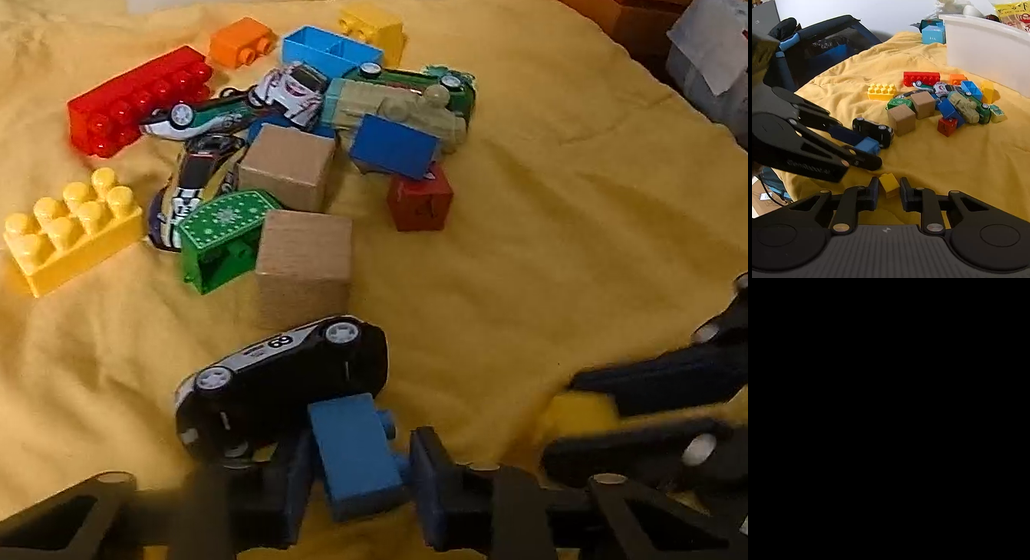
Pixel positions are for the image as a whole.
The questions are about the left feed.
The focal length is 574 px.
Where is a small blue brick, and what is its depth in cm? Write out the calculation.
Pixel: (356, 452)
Edge pixels: (322, 464), (392, 447)
Size in pixels = sqrt((392 - 322)**2 + (464 - 447)**2) = 72 px
Actual size ~ 1.8 cm
Distance = focal length * actual size / size in pixels = 574 * 1.8 / 72 = 14.4 cm
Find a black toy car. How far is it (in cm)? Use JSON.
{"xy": [279, 383], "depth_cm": 14.3}
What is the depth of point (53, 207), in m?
0.172
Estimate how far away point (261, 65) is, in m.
0.283
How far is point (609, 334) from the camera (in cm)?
19.5
